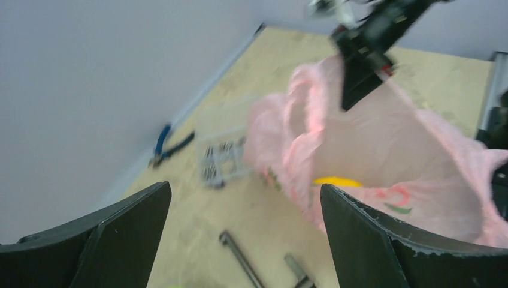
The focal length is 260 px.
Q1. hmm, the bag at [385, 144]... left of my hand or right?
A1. right

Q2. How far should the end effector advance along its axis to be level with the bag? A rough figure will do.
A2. 23 cm

